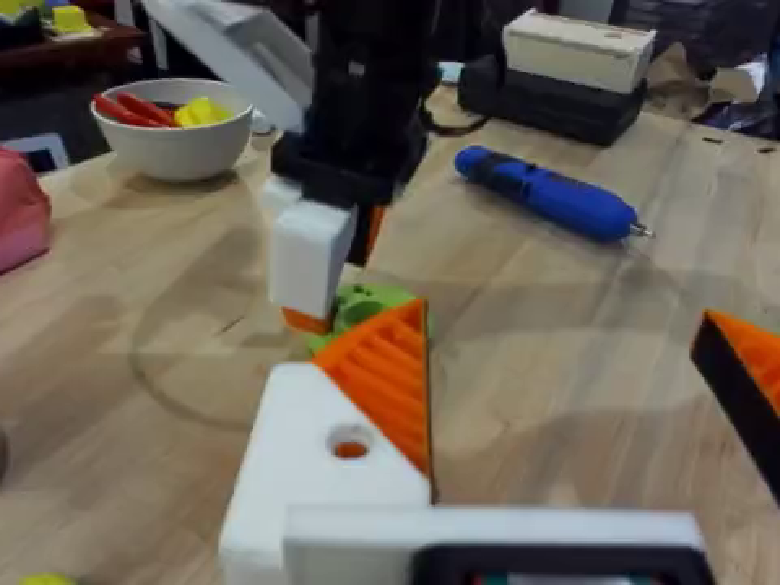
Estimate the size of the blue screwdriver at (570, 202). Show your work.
Actual size ~ 22.2 cm
Edges: (455, 159), (654, 234)
Size in the image = sqrt((654 - 455)**2 + (234 - 159)**2) = 213 px
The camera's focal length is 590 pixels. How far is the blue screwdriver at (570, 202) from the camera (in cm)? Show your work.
Depth = focal length * actual size / size in the image = 590 * 22.2 / 213 = 61.5 cm
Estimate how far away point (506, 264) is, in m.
0.53
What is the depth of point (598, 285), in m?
0.52
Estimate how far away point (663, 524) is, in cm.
10.3
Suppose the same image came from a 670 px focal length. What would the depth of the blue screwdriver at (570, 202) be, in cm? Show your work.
Depth = focal length * actual size / size in the image = 670 * 22.2 / 213 = 69.8 cm
